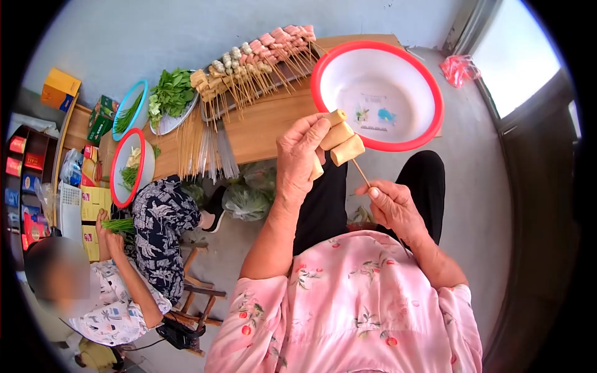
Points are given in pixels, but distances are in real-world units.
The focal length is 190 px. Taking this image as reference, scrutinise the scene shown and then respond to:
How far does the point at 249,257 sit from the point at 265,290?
7.0 cm

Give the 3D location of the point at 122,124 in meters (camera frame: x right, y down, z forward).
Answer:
(-1.033, -0.369, 0.749)

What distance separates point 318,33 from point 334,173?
79.4 centimetres

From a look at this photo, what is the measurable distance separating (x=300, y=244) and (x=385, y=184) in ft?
0.647

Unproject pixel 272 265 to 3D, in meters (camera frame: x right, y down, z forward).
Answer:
(-0.036, 0.132, 0.298)

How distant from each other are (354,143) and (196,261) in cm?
97.7

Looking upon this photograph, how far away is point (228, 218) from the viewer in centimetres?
89.2

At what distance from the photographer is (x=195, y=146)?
649 mm

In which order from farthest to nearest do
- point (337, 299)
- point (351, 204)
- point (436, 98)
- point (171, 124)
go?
point (171, 124), point (351, 204), point (436, 98), point (337, 299)

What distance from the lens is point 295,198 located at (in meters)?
0.273

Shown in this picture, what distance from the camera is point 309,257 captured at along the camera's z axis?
0.322 meters

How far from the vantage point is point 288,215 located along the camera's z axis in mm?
283

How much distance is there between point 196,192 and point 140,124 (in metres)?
0.498

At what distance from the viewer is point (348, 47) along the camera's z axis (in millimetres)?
419

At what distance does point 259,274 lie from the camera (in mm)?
296

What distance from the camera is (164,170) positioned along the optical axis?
2.224 feet

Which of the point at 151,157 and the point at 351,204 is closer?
the point at 351,204

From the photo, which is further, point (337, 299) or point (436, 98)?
point (436, 98)

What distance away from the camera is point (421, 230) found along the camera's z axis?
0.238 m

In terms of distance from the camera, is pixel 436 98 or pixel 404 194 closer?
pixel 404 194

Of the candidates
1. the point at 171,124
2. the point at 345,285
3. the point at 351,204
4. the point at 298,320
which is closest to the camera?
the point at 298,320

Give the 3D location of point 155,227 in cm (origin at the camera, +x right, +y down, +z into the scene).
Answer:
(-46.0, 13.7, 49.9)

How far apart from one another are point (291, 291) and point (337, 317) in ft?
0.310
